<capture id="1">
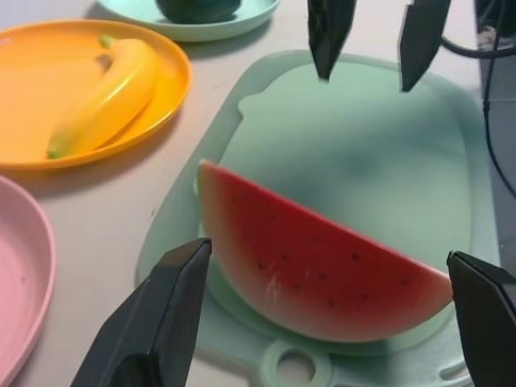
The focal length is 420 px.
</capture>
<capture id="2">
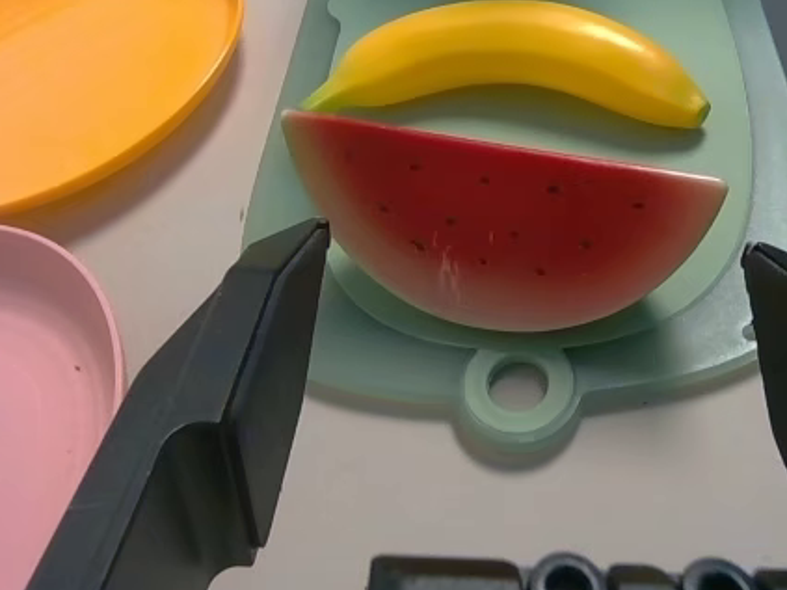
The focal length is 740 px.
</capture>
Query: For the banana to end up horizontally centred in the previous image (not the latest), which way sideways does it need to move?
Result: Right
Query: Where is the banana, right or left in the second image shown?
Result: Right
